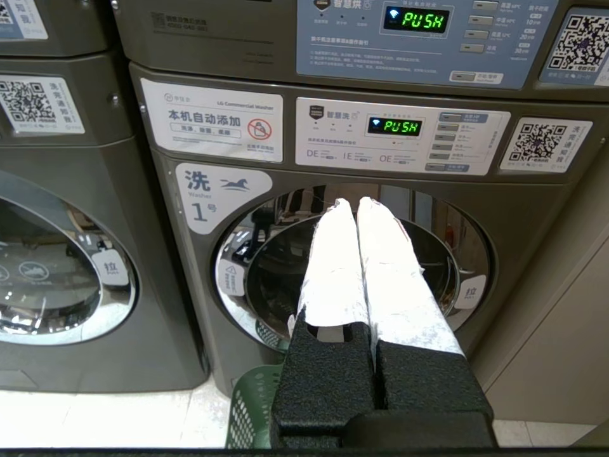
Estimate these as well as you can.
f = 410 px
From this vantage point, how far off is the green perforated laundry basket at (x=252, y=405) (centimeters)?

98.9 centimeters.

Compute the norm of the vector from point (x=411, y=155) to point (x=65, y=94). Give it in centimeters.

48.1 centimeters.

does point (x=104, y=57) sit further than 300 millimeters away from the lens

Yes.

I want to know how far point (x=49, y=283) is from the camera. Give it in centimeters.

87.0 centimeters.

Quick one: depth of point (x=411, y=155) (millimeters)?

572 millimeters.

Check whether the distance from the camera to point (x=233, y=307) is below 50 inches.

Yes.

